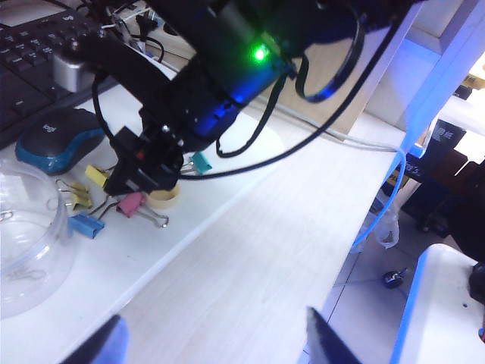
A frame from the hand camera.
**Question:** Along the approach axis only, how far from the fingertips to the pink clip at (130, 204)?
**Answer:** Around 214 mm.

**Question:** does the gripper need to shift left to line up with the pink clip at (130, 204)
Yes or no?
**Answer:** Yes.

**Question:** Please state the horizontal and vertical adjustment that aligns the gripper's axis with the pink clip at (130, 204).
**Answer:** Left 107 mm / down 99 mm.

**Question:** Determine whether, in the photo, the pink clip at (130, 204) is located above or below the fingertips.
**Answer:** Above.

